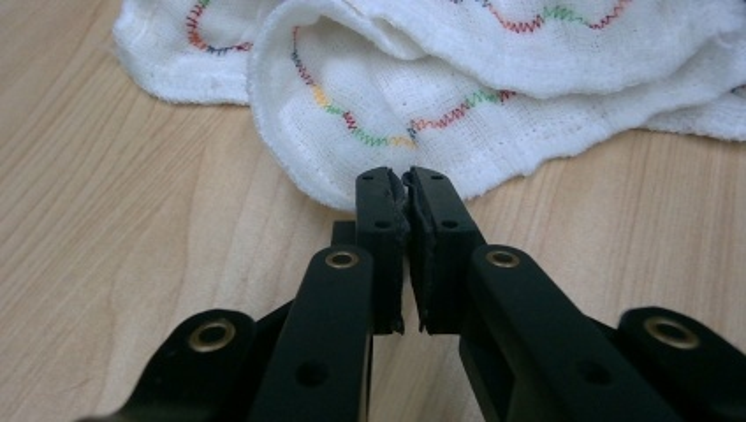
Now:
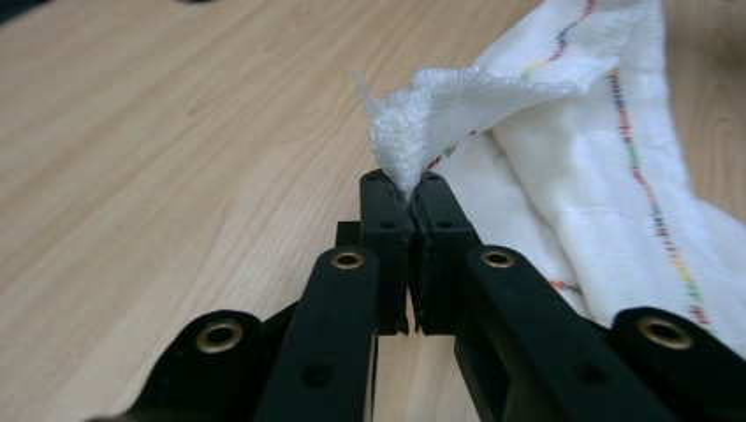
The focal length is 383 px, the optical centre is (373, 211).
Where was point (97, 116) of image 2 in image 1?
out of view
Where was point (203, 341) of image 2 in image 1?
on the gripper
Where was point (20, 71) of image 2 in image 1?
out of view
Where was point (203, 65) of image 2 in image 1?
out of view
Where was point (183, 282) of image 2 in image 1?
[50, 75]
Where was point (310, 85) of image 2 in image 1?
out of view
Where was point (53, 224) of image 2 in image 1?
out of view
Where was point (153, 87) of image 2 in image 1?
out of view
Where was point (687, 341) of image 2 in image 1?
on the gripper
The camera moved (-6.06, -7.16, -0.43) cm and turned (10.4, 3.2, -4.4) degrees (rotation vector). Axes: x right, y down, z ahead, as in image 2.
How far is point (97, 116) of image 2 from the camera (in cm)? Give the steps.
Match in image 1: out of view, so can't triangulate
Estimated depth ≈ 22.7 cm
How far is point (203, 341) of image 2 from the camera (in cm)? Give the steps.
Match in image 1: it moves with the camera, so can't triangulate
Estimated depth ≈ 6.0 cm
